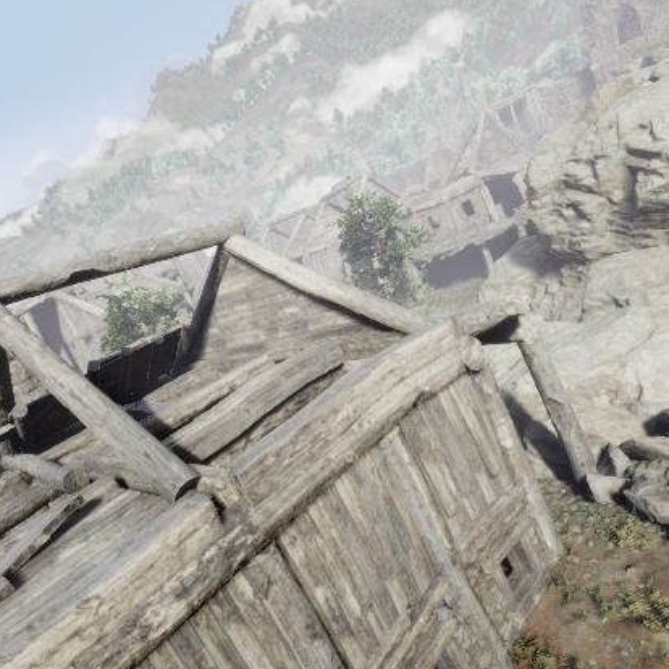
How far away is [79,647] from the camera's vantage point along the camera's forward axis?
12.7 feet

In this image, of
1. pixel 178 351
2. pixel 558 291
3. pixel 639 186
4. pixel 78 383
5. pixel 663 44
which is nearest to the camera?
pixel 78 383

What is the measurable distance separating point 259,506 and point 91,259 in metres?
5.96

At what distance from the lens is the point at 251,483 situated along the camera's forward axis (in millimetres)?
5251

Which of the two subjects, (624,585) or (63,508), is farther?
(624,585)

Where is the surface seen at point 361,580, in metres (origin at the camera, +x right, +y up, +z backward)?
(0.31, -2.99, -5.98)

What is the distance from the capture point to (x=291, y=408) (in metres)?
8.73

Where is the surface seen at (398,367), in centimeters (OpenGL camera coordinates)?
(85, -49, -712)

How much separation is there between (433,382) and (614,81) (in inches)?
538

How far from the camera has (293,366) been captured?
8.74m

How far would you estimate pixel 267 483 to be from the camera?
5383 mm

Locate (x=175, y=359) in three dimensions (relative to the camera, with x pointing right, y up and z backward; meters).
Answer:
(-4.35, -0.73, -13.77)

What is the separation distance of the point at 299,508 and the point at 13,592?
2.99 m

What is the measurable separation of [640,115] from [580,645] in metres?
13.1

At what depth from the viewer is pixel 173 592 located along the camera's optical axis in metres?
4.42

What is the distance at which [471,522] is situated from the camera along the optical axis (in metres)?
7.61

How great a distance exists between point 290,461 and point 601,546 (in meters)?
6.57

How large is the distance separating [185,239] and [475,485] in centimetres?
692

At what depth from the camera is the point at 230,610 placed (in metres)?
4.84

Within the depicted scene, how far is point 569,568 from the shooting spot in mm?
8845

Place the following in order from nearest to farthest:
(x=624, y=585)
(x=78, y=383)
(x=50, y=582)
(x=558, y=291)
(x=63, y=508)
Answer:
(x=50, y=582), (x=63, y=508), (x=78, y=383), (x=624, y=585), (x=558, y=291)

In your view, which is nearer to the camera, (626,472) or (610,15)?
(626,472)

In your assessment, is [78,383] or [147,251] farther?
[147,251]
